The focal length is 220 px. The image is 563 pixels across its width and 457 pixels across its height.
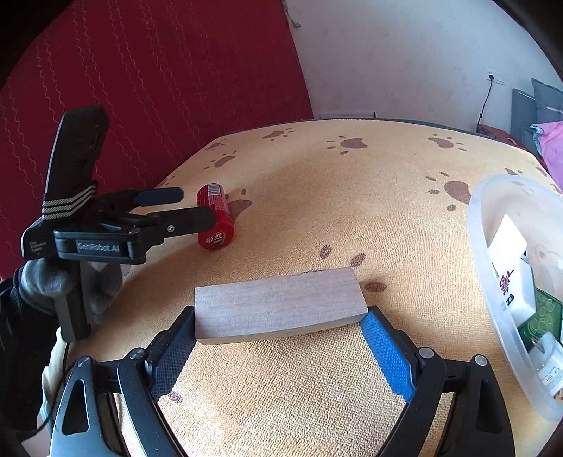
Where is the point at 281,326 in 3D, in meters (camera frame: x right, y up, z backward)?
(-0.001, -0.037, -0.100)

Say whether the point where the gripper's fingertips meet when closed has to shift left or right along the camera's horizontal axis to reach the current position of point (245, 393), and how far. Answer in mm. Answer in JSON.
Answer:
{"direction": "left", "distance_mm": 23}

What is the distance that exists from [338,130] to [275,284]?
1.044 ft

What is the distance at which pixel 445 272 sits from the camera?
11.8 cm

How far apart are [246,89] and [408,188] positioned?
29.54 inches

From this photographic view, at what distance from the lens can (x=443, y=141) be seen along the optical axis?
23.4 centimetres

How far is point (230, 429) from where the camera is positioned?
3.50 inches

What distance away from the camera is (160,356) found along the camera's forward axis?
0.066 meters

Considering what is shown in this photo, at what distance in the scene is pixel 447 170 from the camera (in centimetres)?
18.8

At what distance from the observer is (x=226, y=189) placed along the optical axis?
27.0 centimetres

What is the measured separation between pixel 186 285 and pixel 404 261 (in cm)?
17.4

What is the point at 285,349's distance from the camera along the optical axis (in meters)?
0.118

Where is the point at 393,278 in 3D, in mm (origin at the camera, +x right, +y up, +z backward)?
(72, -20, -129)

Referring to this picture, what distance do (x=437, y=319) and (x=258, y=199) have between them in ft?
0.658

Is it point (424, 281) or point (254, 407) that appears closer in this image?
point (254, 407)

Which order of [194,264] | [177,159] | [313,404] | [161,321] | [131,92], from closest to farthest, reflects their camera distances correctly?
[313,404], [161,321], [194,264], [131,92], [177,159]

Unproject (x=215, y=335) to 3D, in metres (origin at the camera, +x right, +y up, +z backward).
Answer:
(-0.033, -0.043, -0.096)

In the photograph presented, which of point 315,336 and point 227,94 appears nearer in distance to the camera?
point 315,336

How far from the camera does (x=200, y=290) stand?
0.361ft

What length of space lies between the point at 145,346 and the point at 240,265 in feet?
0.358

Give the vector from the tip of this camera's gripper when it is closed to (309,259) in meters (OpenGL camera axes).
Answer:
(0.018, 0.028, -0.029)

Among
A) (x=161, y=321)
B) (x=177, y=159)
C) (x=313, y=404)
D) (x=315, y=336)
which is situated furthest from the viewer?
(x=177, y=159)

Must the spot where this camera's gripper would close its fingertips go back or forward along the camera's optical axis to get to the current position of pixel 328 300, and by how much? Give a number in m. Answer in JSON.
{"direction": "back", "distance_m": 0.022}

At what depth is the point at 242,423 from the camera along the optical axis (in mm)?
91

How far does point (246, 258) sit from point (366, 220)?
0.342 feet

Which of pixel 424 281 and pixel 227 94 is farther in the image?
pixel 227 94

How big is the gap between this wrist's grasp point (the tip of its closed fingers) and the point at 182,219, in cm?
8.9
